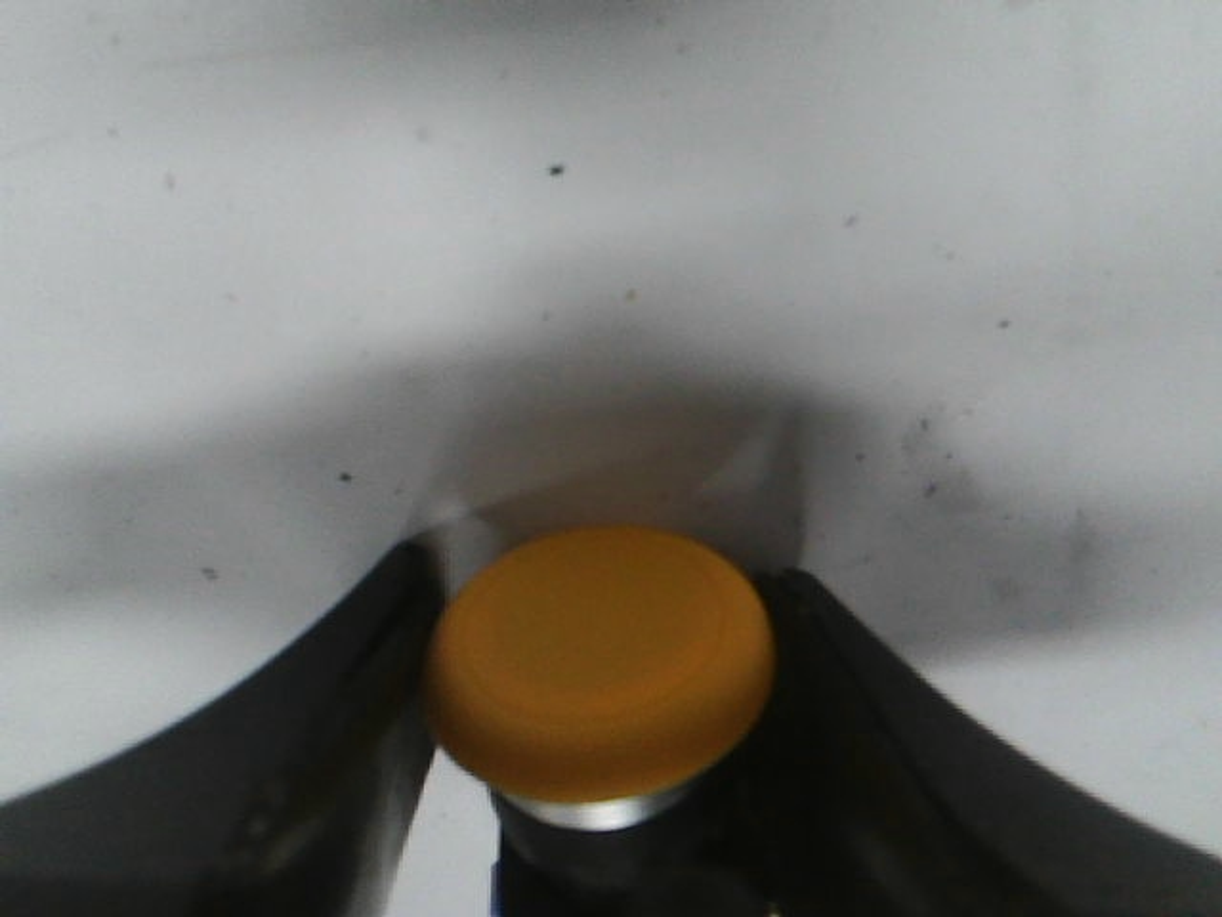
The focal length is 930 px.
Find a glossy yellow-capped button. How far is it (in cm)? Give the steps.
Pixel: (600, 667)
Opposite edges: (426, 685), (773, 642)
Size in pixels = √((773 - 426)² + (685 - 642)²) = 350 px
Actual size ≈ 3.7 cm
Distance from the camera = focal length × actual size / size in pixels = 930 × 3.7 / 350 = 9.8 cm
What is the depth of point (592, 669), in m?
0.10
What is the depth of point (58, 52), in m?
0.09
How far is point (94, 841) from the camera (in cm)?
6.2
